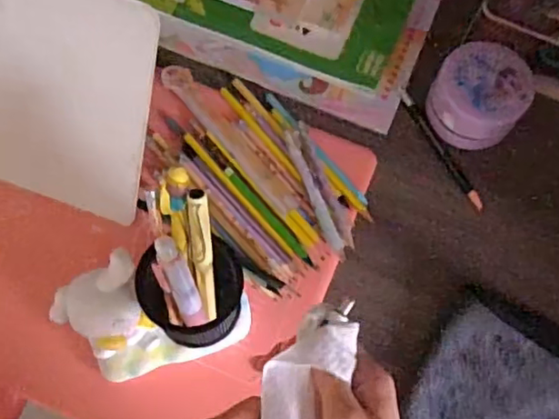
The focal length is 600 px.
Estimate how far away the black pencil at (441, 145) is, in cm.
56.1
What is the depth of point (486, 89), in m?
0.522
